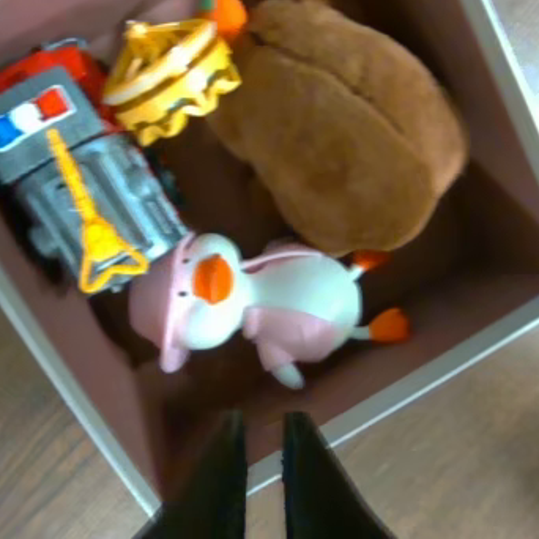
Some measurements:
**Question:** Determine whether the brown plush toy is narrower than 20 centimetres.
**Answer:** Yes.

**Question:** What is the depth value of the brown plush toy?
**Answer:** About 17.5 centimetres.

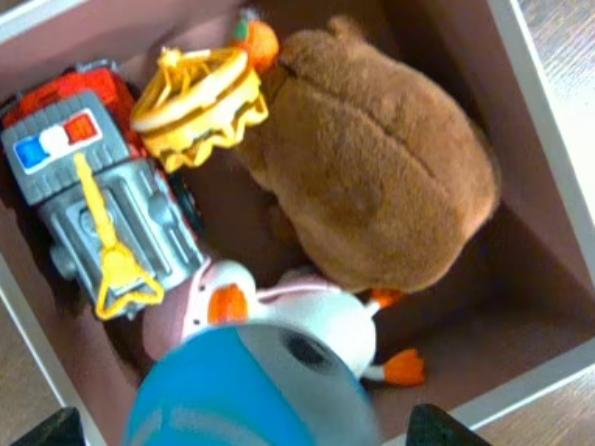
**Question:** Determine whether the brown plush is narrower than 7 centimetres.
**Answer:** No.

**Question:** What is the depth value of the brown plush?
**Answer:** About 16.7 centimetres.

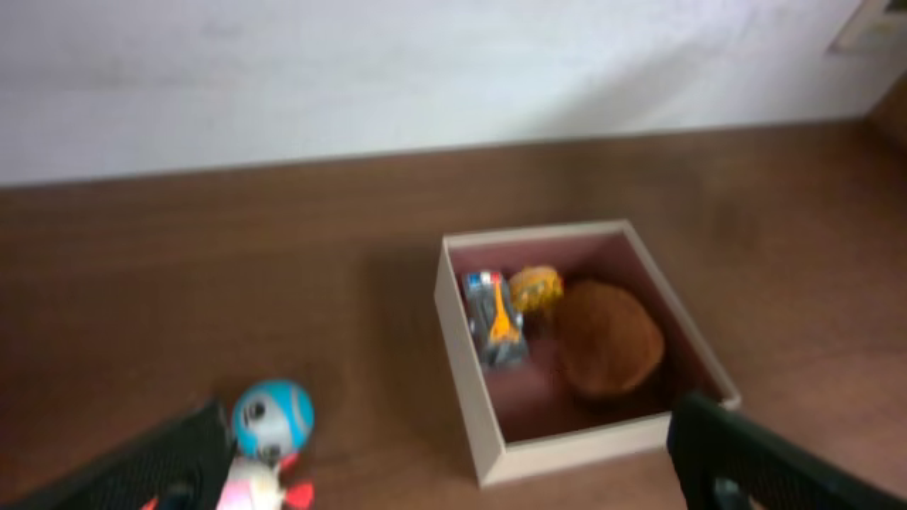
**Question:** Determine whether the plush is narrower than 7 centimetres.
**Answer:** No.

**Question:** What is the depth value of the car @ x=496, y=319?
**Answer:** About 38.8 centimetres.

